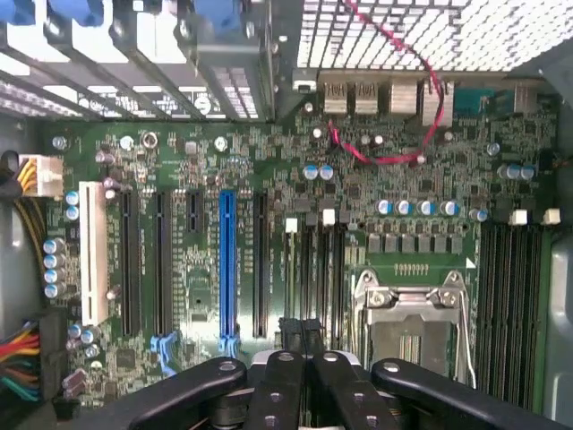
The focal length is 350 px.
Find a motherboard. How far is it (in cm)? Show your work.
Position in the image: (226, 228)
Endpoints: (65, 259), (480, 241)
Size in the image = √((480 − 65)² + (259 − 241)²) = 415 px
Real size ≈ 26.3 cm
Distance = focal length × real size / size in the image = 350 × 26.3 / 415 = 22.2 cm
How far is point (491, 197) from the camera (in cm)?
22.2
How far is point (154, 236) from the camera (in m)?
0.22
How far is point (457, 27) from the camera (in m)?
0.13
